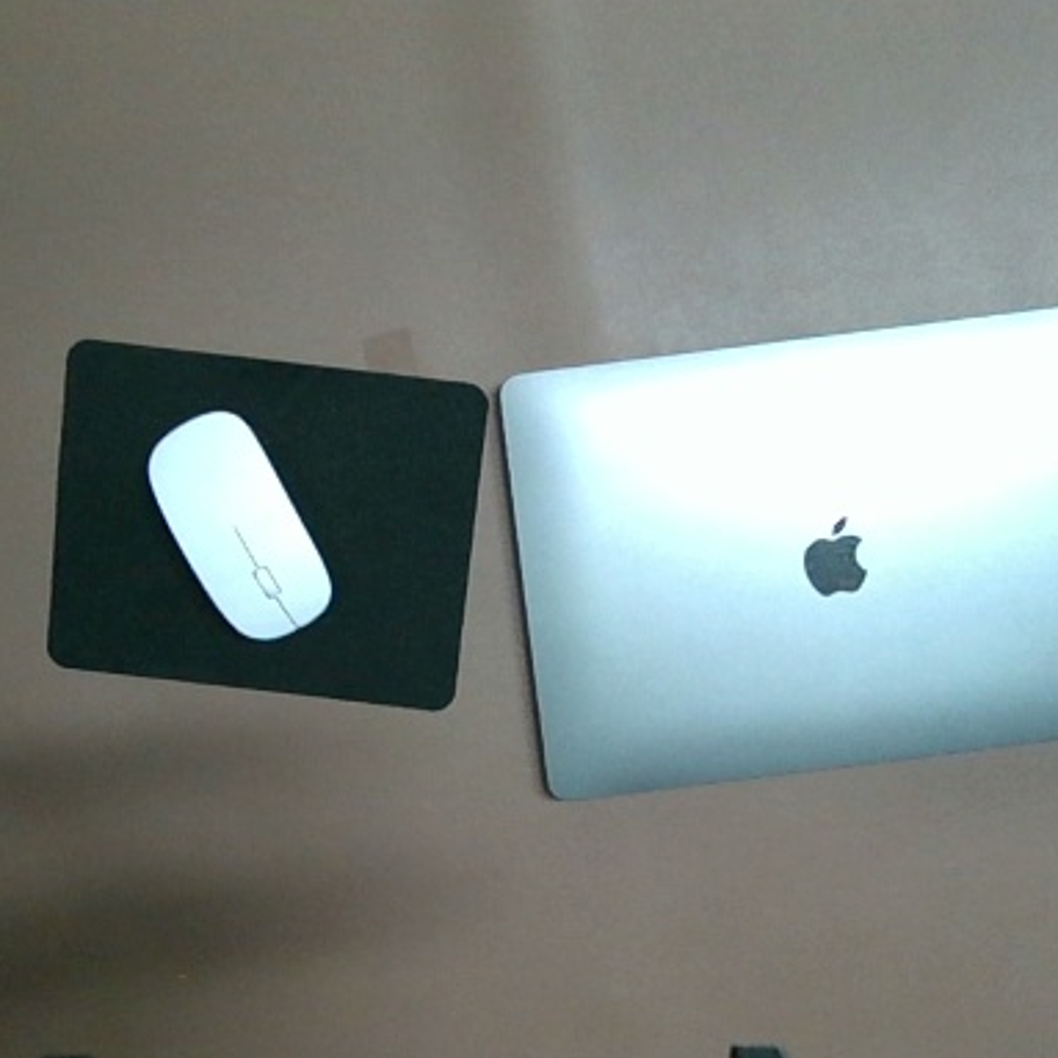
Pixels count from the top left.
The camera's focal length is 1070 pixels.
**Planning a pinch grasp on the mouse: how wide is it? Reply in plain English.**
A gripper closing on the mouse needs an opening of about 5.5 cm.

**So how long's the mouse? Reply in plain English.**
The longest side of the mouse is approximately 11.1 cm.

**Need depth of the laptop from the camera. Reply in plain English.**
The depth of the laptop is 52.4 cm.

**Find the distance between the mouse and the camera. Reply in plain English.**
The picture puts the mouse at a depth of 50.6 cm.

